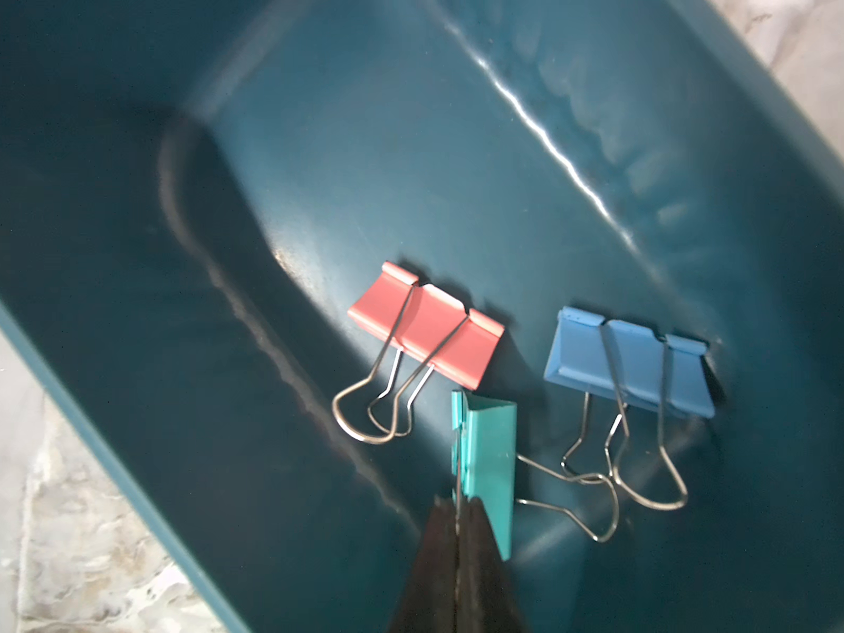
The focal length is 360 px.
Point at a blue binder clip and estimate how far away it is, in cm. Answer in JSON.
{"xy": [608, 359], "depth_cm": 11.9}
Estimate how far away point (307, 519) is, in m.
0.117
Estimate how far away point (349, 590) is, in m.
0.112
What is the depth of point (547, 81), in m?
0.118
